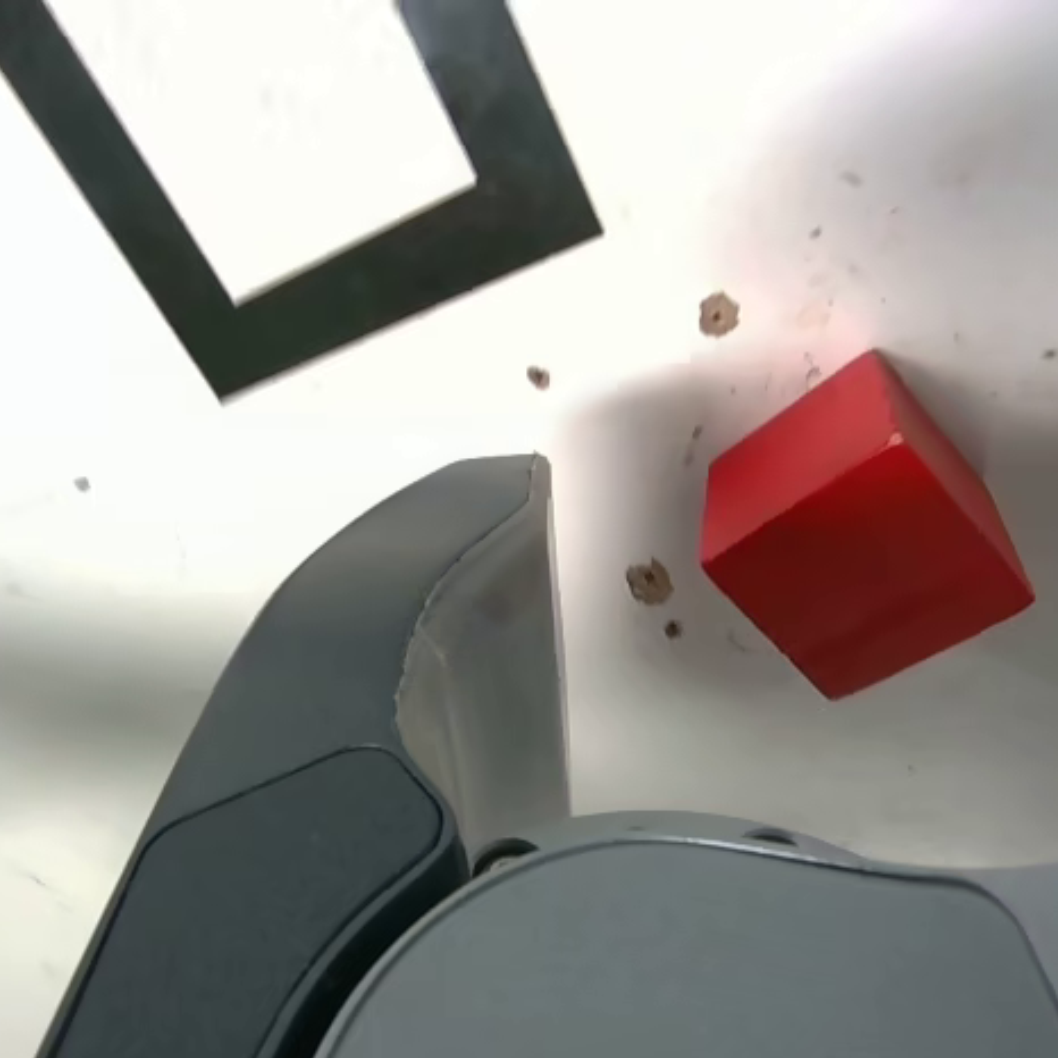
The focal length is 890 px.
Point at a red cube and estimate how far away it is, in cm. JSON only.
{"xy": [861, 525], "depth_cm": 14.5}
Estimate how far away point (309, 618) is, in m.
0.09
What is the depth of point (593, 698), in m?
0.23
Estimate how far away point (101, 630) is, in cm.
25.7
